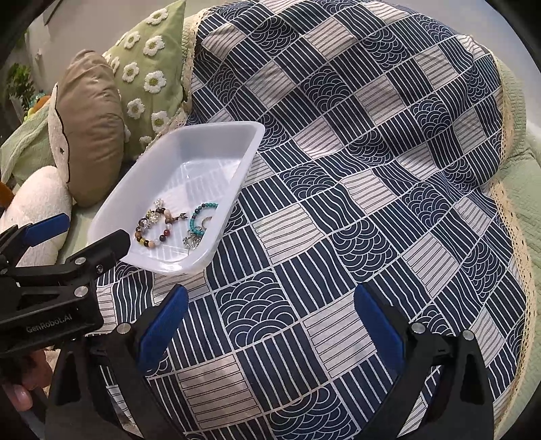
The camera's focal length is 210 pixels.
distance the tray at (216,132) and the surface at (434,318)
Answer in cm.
44.5 cm
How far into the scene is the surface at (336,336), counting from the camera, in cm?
18.4 cm
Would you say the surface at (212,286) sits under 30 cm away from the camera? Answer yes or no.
yes
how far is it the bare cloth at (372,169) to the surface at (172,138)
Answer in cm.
38.1 cm
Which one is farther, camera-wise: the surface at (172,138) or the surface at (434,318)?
the surface at (172,138)
